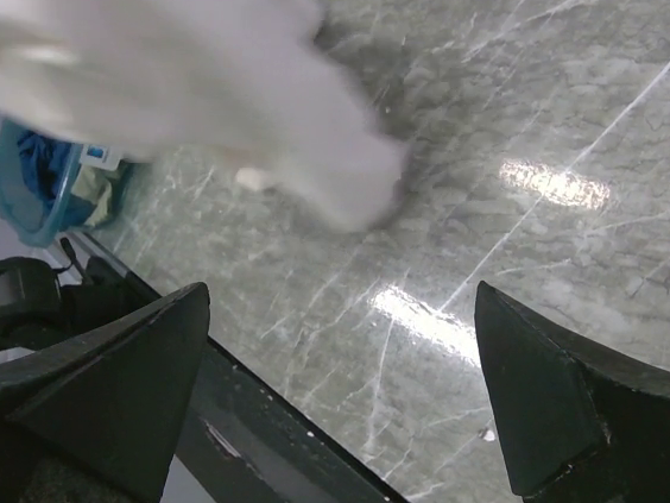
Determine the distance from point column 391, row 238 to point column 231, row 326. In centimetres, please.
19.5 centimetres
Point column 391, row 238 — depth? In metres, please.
It's roughly 0.353 metres from the lens.
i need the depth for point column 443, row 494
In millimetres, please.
That's 310 millimetres.
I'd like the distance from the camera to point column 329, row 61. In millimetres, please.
Somewhere near 409 millimetres.
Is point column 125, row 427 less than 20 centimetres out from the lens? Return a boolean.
True
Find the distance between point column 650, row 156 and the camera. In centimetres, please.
25.1 centimetres or so.
